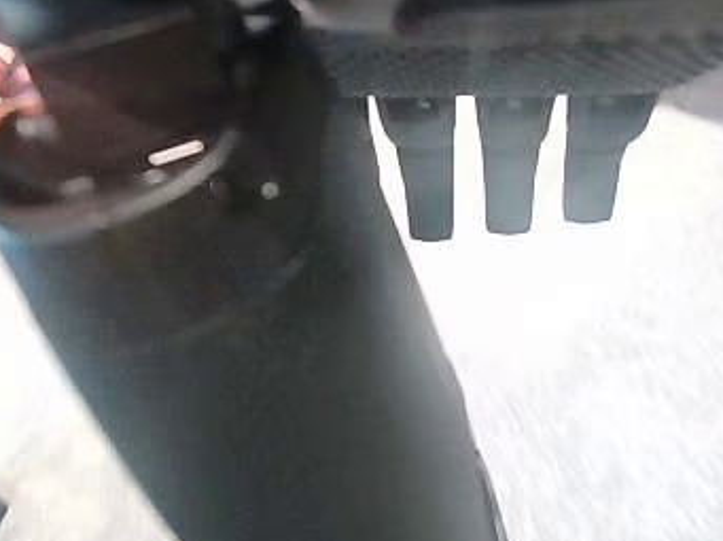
Between the point at (675, 130) and the point at (251, 376), the object deeper in the scene is the point at (675, 130).
A string stretched from the point at (675, 130) to the point at (333, 518) would measure 84.9 centimetres.
The distance of the point at (715, 115) from the point at (251, 376) is about 85.6 centimetres.
Of the point at (715, 115) and the point at (688, 47), the one in front from the camera's view is the point at (688, 47).
The Euclidean distance from the point at (418, 62) to the point at (690, 162) measures 76.7 centimetres.
The front-to-back separation from the point at (333, 518) back to the point at (690, 162) is 65.0 centimetres.
The point at (418, 62) appears at a camera distance of 6.4 centimetres.
